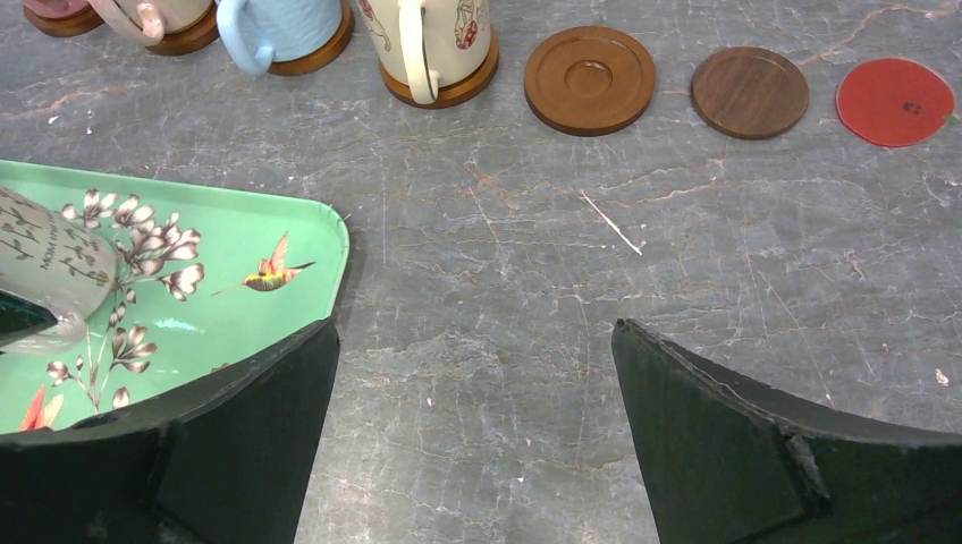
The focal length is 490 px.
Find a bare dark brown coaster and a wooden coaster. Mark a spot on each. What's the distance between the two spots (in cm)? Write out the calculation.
Bare dark brown coaster: pixel (589, 70), depth ≈ 41.8 cm
Wooden coaster: pixel (750, 87), depth ≈ 39.6 cm
Difference across the image ≈ 12.8 cm
Depth difference = 41.8 − 39.6 = 2.2 cm
Distance = √(difference across the image² + depth difference²) = √(12.8² + 2.2²) = 13.0 cm
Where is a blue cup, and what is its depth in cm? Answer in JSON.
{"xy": [275, 31], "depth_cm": 41.9}
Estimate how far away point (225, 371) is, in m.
0.100
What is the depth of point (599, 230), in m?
0.372
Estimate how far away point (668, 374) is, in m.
0.106
